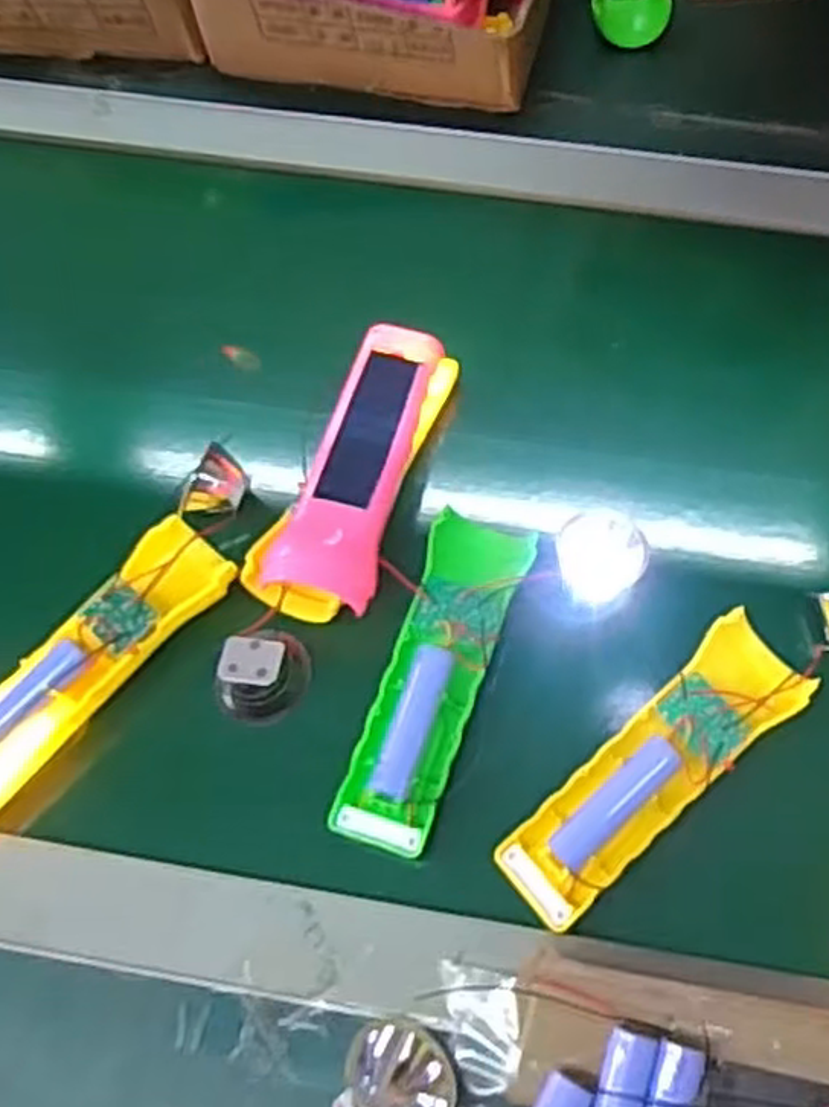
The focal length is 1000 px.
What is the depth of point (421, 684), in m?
0.447
